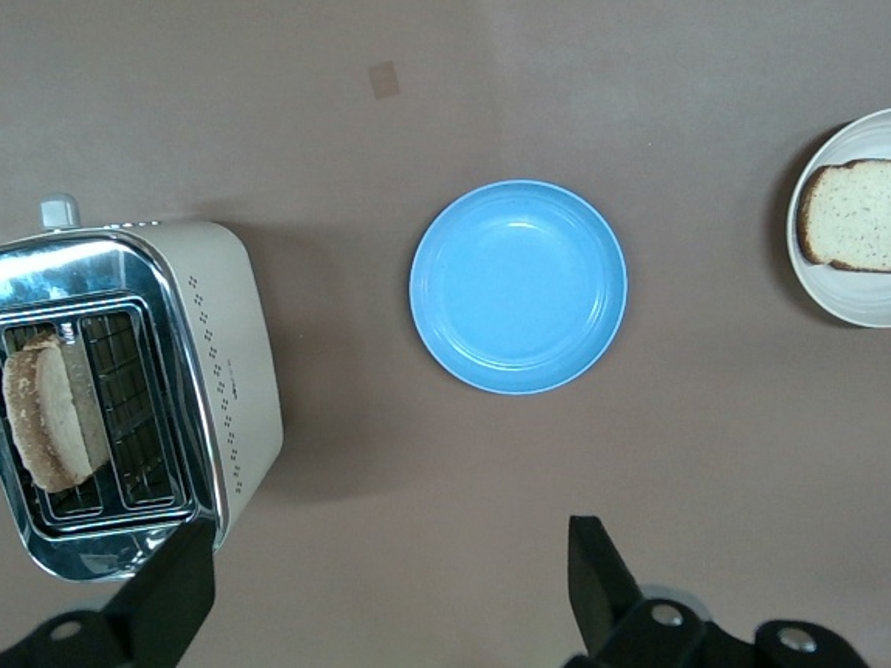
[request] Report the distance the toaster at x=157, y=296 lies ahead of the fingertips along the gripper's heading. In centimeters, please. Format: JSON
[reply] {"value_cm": 23.3}
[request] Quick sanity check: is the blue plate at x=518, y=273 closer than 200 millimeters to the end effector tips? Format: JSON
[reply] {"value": false}
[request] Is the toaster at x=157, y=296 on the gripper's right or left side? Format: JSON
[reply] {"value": "left"}
